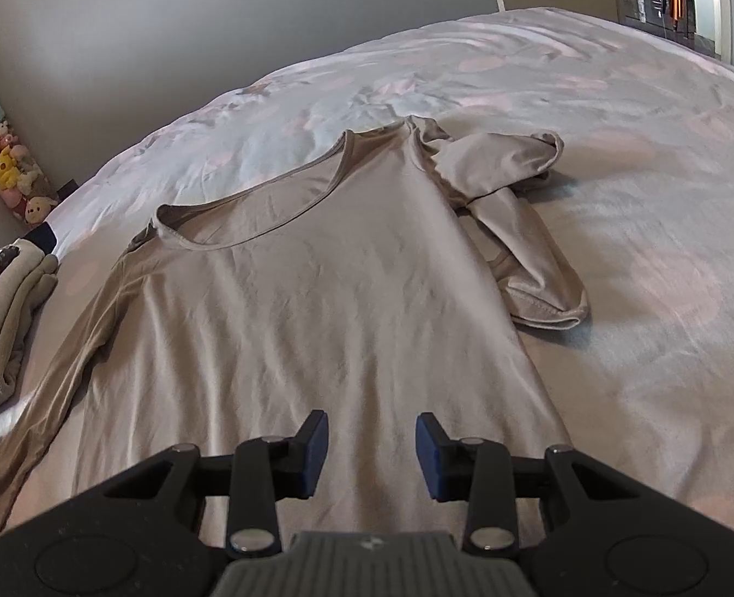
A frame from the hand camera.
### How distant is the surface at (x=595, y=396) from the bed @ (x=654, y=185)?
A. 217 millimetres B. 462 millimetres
A. 217 millimetres

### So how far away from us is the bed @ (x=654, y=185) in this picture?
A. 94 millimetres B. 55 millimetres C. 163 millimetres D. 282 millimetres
D. 282 millimetres

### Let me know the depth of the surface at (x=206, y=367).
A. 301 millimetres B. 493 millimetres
A. 301 millimetres

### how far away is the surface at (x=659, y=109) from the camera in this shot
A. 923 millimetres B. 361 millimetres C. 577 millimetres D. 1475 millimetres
B. 361 millimetres

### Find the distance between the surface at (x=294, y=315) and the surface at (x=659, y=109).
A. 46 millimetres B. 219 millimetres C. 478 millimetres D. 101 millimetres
C. 478 millimetres

